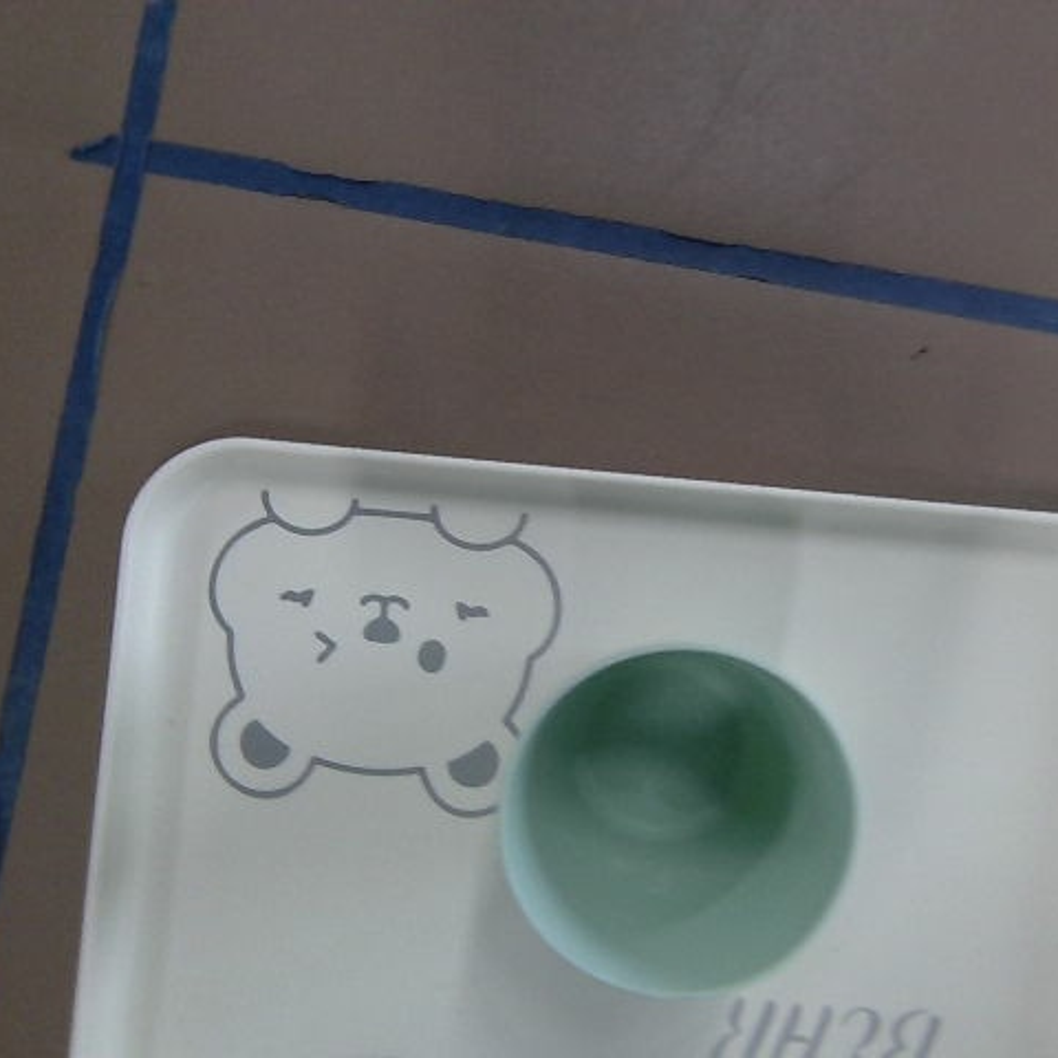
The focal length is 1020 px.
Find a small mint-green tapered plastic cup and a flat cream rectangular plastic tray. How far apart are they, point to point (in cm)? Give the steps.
Small mint-green tapered plastic cup: pixel (675, 816), depth ≈ 29.8 cm
Flat cream rectangular plastic tray: pixel (1006, 640), depth ≈ 29.9 cm
Difference across the image ≈ 11.0 cm
Depth difference = 29.9 − 29.8 = 0.1 cm
Total distance = √(difference across the image² + depth difference²) = √(11.0² + 0.1²) = 11.0 cm
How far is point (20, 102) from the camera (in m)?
0.302
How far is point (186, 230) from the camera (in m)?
0.302
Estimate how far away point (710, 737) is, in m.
0.298
